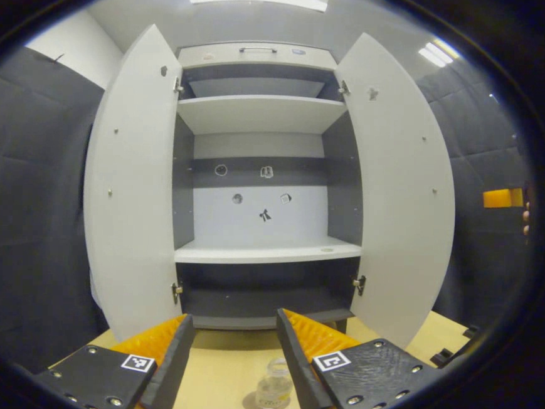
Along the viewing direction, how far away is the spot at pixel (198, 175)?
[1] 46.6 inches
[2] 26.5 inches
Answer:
[2]
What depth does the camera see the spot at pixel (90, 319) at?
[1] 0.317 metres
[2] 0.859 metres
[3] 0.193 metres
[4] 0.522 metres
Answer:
[4]
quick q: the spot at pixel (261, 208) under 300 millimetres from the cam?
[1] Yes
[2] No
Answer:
[2]
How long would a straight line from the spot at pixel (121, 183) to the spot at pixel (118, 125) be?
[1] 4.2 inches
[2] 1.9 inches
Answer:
[1]
